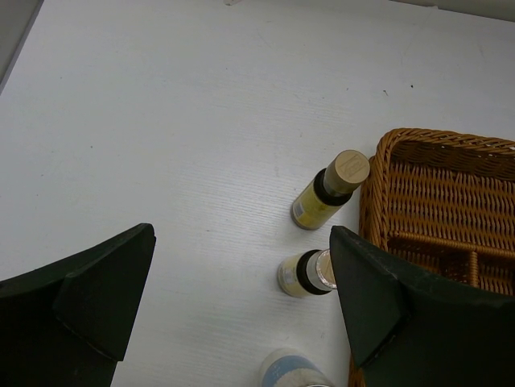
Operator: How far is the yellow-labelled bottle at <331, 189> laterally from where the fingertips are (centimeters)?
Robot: Right 7.1 cm.
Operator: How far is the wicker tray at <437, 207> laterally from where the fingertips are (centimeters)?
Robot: Right 23.3 cm.
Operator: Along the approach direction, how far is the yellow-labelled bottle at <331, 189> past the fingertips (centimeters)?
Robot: 8.9 cm.
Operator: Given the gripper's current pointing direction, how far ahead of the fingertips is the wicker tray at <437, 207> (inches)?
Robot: 6.1 in.
